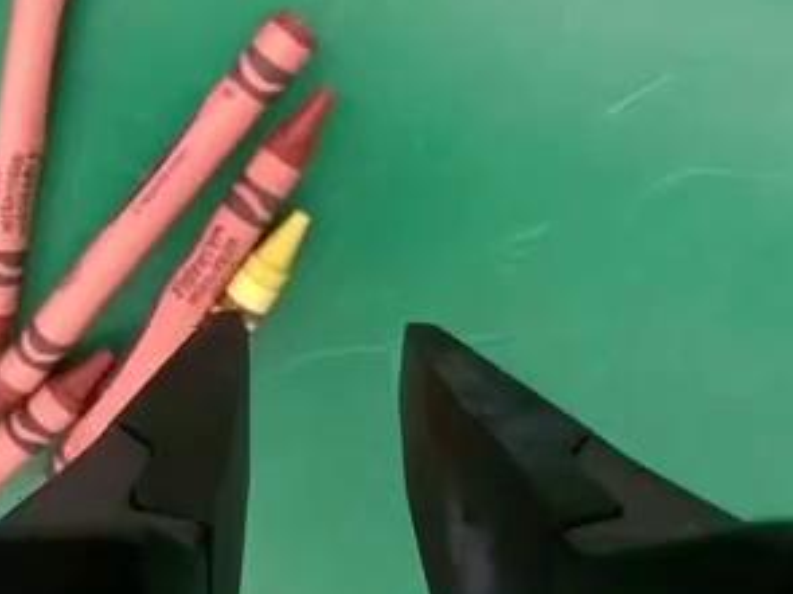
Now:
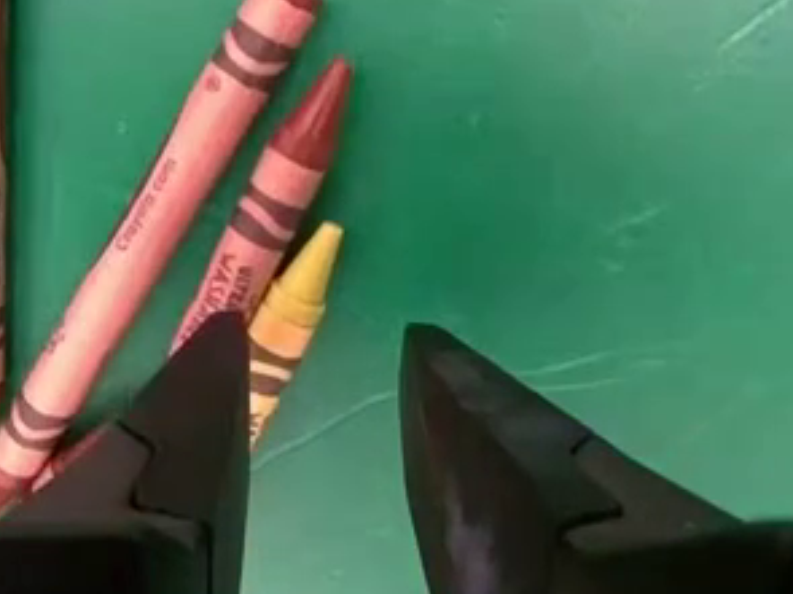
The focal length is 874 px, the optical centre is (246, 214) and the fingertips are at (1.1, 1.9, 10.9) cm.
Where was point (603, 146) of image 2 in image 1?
[513, 175]
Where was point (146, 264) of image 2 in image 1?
[153, 228]
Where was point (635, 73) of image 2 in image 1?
[542, 124]
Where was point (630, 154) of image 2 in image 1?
[532, 183]
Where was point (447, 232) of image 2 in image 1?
[390, 227]
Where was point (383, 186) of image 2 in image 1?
[345, 187]
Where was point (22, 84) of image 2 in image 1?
[68, 74]
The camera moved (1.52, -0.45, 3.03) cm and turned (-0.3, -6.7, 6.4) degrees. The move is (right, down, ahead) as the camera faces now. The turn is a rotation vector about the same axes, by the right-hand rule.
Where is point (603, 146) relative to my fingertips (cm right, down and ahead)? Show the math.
Same point in image 1: (513, 175)
Lens distortion: small, but the shift is too small to rely on once the turn is undone
Depth ≈ 11.0 cm
Right of the camera = (x - centre x) * depth / focal length = (603 - 246) * 11.0 / 874 = 4.5 cm
Down from the camera = (y - centre y) * depth / focal length = (146 - 214) * 11.0 / 874 = -0.9 cm
Offset = (right, down, depth) - fingertips = (4.5, -0.9, 11.0) - (1.1, 1.9, 10.9) = (3.4, -2.8, 0.1) cm
Would the fingertips close on that exact spot? no
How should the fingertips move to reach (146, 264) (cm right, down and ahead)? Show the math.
Same point in image 1: (153, 228)
Lens distortion: small
Without the rotation = (153, 228) rotated by (0.3, 6.7, -6.4) degrees = (257, 228)
Parallax in x = 257 - 146 = 111 px
Pixels from centre = 257 - 246 = 11 px
Depth = (focal length * move right - pixels from centre * move ahead) / parallax = (874 * 1.52 - 11 * 3.03) / 111 = (1328.48 - 33.33) / 111 = 1295.15 / 111 = 11.7 cm
Right of the camera = (x - centre x) * depth / focal length = (146 - 246) * 11.7 / 874 = -1.3 cm
Down from the camera = (y - centre y) * depth / focal length = (264 - 214) * 11.7 / 874 = 0.7 cm
Offset = (right, down, depth) - fingertips = (-1.3, 0.7, 11.7) - (1.1, 1.9, 10.9) = (-2.4, -1.2, 0.8) cm
Would the fingertips close on that exact spot? maybe
